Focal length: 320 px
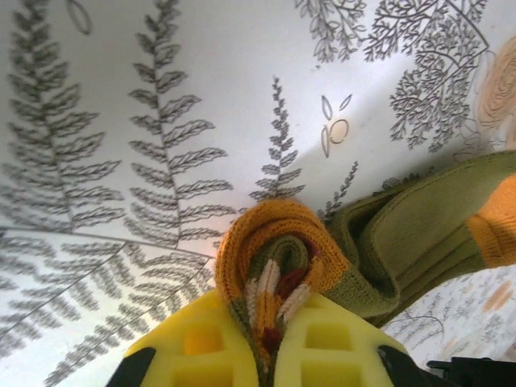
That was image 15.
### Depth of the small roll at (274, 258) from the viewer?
8.4 cm

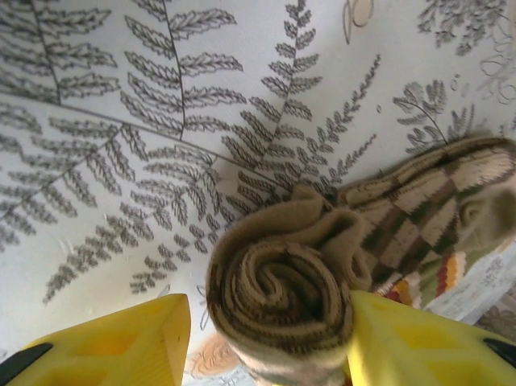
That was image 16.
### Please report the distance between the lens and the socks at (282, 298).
8.5 cm

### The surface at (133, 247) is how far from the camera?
8.5 cm

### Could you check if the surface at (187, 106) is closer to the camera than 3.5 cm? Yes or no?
No

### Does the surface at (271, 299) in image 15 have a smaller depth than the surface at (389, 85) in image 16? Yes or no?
Yes

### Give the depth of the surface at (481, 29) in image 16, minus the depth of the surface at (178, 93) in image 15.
4.4 cm

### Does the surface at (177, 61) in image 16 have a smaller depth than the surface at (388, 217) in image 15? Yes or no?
Yes

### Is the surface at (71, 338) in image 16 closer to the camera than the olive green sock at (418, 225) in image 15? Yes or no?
Yes

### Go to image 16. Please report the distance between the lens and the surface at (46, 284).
7.7 cm

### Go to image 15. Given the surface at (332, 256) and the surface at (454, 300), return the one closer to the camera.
The surface at (332, 256)

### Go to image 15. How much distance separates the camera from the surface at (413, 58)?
9.4 cm

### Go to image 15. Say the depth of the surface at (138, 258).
7.9 cm

